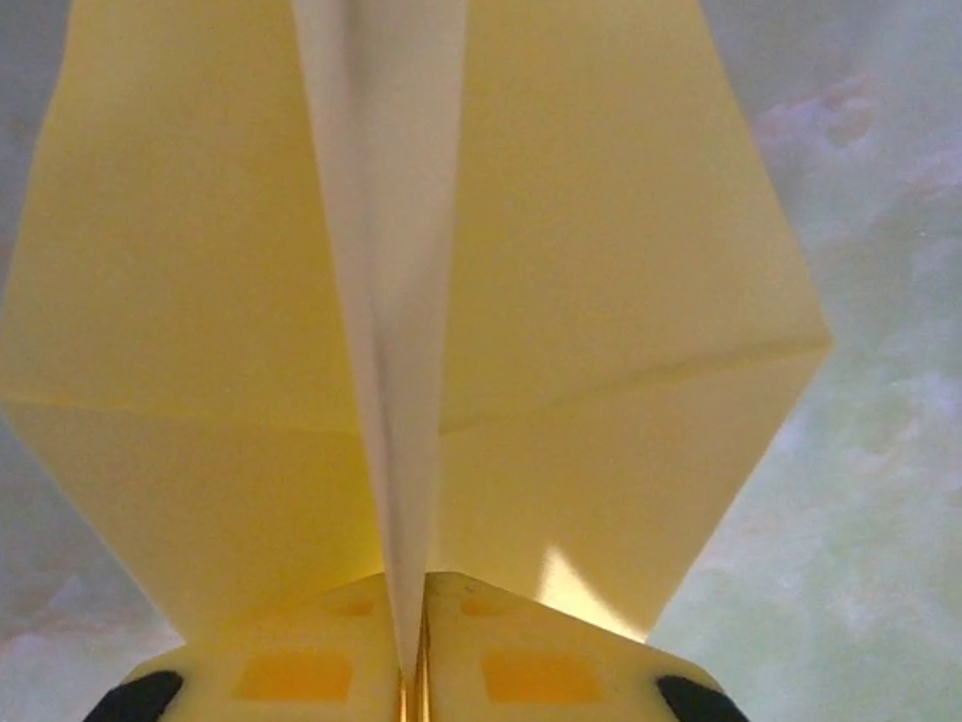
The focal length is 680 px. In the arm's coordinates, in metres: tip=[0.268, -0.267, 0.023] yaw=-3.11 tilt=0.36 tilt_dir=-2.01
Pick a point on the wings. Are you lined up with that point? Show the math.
Wings: at (202, 318)
Going straight down, the gripper lands at: (409, 541)
Gap right in the image ≈ -0.029 m
Gap up in the image ≈ 0.034 m
Image right, in the arm's axes = (cos(yaw), sin(yaw)) = (cos(-3.11), sin(-3.11)) = (-1.000, -0.032)
Image up, in the arm's axes = (-sin(yaw), cos(yaw)) = (0.032, -1.000)
Move = gap right × image right + gap up × image up = -0.029 × (-1.000, -0.032) + 0.034 × (0.032, -1.000) = (0.030, -0.033) m
Target = tip + move = (0.268, -0.267) + (0.030, -0.033) = (0.298, -0.300) m
Distance to move = √(0.030² + (-0.033)²) = 0.045 m
Lined up (within 0.02 m)? 0.045 ≥ 0.02, so no
